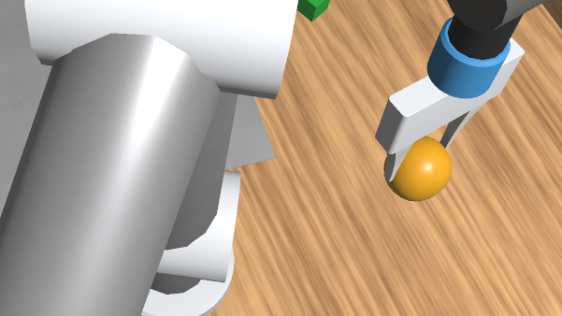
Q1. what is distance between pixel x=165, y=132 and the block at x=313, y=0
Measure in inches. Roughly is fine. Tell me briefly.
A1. The Euclidean distance from pixel x=165, y=132 to the block at x=313, y=0 measures 26 inches.

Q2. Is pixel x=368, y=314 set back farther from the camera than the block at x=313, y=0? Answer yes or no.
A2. No

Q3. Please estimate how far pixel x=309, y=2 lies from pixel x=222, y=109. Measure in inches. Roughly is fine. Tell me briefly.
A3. The straight-line distance between pixel x=309, y=2 and pixel x=222, y=109 is 22 inches.

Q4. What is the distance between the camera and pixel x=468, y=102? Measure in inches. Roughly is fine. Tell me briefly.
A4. Seen from the camera, pixel x=468, y=102 lies at a depth of 26 inches.

